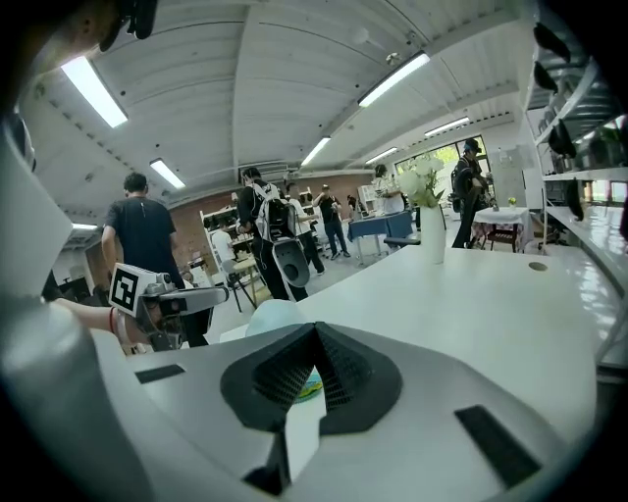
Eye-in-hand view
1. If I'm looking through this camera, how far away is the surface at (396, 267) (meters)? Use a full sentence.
Looking through the camera, the surface at (396, 267) is about 0.47 m away.
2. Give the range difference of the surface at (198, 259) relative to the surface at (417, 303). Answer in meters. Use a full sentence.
The surface at (198, 259) sits deeper in the scene than the surface at (417, 303), by 3.07 m.
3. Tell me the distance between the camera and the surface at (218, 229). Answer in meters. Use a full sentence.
The surface at (218, 229) lies at roughly 3.20 m from the camera.
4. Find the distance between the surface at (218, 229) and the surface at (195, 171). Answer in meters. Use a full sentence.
Taking depth into account, the surface at (218, 229) and the surface at (195, 171) are 1.49 m apart.
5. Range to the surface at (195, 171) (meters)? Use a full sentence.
The surface at (195, 171) is at a depth of 2.61 m.
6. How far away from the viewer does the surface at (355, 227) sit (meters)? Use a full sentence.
The surface at (355, 227) appears at a camera distance of 2.42 m.
